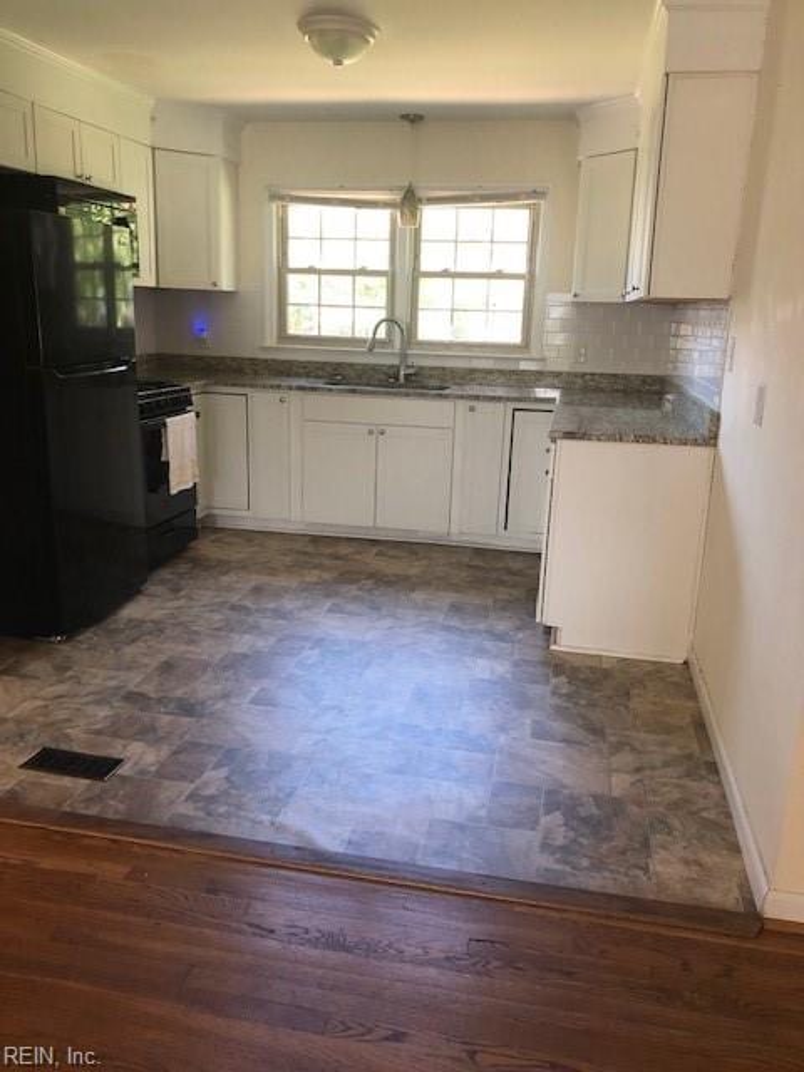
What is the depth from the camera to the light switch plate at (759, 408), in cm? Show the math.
Edges: (762, 384), (757, 427)
Actual size parallel to the image plane ≈ 12.7 cm
Apparent size = √((762 − 757)² + (427 − 384)²) = 43 px
Focal length ≈ 820 px
Distance = focal length × actual size / apparent size = 820 × 12.7 / 43 = 242.2 cm
